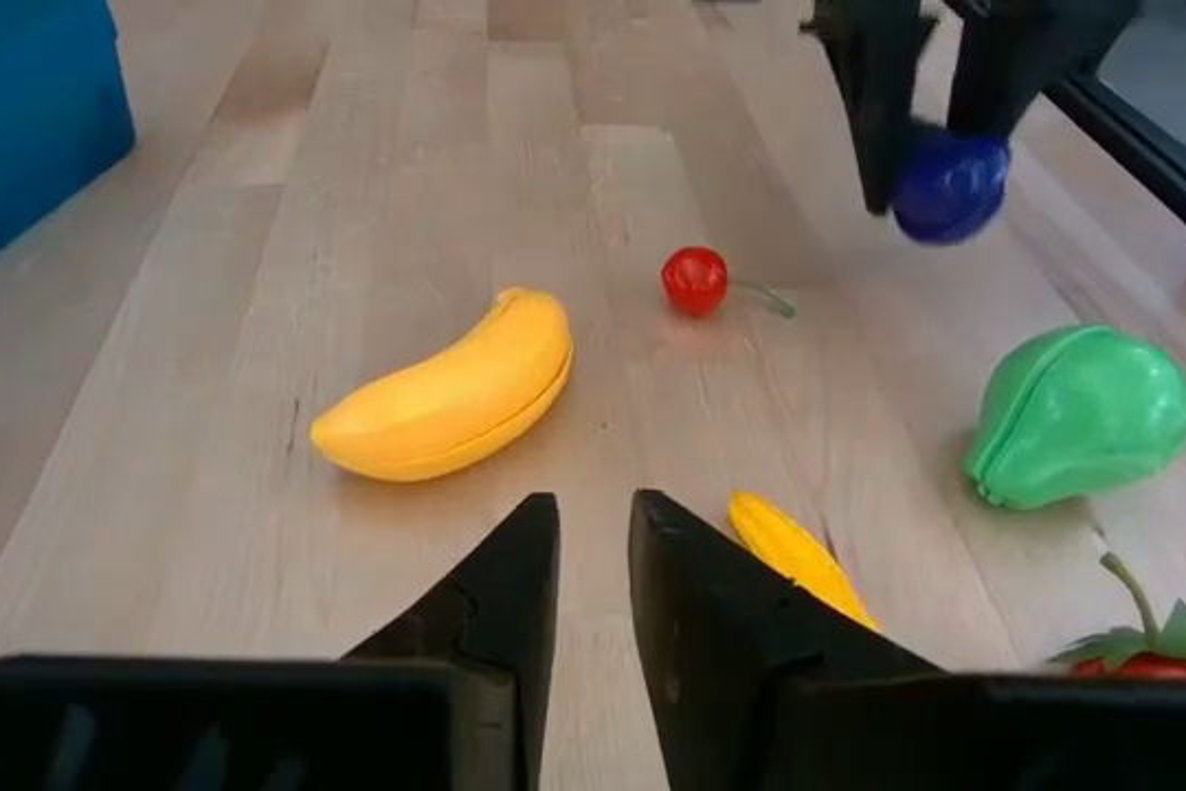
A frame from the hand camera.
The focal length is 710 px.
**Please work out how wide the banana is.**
34 millimetres

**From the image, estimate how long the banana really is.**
82 millimetres

